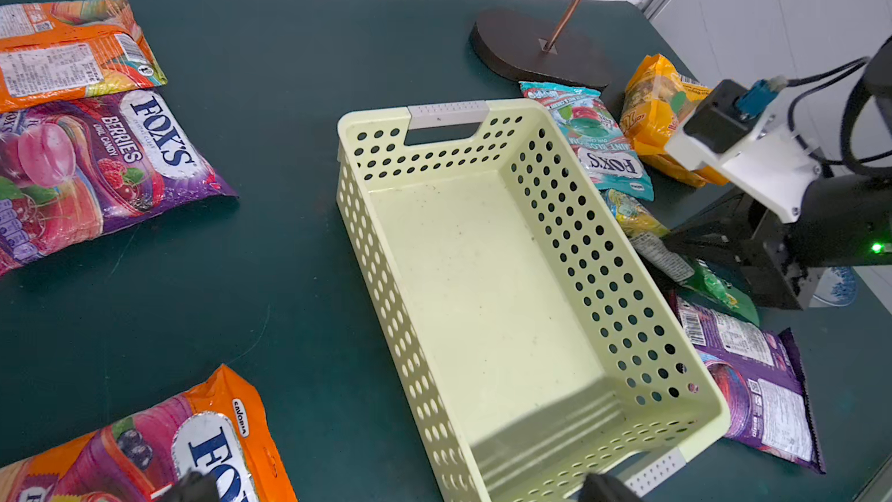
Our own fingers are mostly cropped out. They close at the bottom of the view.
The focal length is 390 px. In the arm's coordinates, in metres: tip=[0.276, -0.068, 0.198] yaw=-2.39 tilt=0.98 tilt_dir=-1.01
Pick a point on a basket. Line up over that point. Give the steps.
Basket: at (599, 255)
Spot straight below the gripper: (321, 497)
Error right in the image ≈ 0.228 m
Error up in the image ≈ 0.181 m
Image right, in the arm's axes = (cos(yaw), sin(yaw)) = (cos(-2.39), sin(-2.39)) = (-0.731, -0.683)
Image up, in the arm's axes = (-sin(yaw), cos(yaw)) = (0.683, -0.731)
Move = error right × image right + error up × image up = 0.228 × (-0.731, -0.683) + 0.181 × (0.683, -0.731) = (-0.043, -0.288) m
Goal = tip + move = (0.276, -0.068) + (-0.043, -0.288) = (0.233, -0.356) m
Length of the move = √((-0.043)² + (-0.288)²) = 0.291 m
Lined up before the move (within 0.02 m)? 0.291 ≥ 0.02, so no
